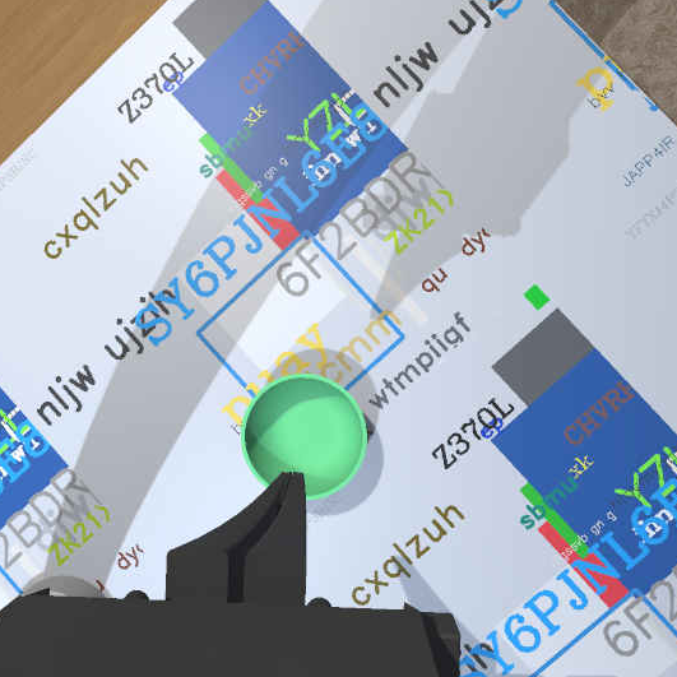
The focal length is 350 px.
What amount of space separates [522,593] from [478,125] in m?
0.36

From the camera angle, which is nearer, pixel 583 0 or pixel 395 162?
pixel 395 162

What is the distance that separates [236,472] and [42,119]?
143.5cm

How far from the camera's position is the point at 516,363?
0.872 feet

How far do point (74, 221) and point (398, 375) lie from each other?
28.9 centimetres

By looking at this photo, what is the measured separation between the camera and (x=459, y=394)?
10.54 inches

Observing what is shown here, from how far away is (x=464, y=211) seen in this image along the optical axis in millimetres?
269

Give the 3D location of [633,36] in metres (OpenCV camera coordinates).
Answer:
(0.314, -0.321, 0.373)

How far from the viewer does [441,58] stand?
0.887ft

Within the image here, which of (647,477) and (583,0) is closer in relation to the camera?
(647,477)

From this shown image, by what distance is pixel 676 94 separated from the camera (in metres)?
0.38

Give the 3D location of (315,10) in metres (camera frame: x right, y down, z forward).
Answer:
(-0.018, -0.257, 0.275)

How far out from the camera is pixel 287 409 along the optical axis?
0.886 feet

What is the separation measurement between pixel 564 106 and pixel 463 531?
0.33 metres

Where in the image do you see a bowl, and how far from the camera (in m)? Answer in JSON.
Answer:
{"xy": [305, 434], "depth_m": 0.269}

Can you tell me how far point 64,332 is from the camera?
28.3 centimetres

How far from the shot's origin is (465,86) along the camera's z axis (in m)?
0.27
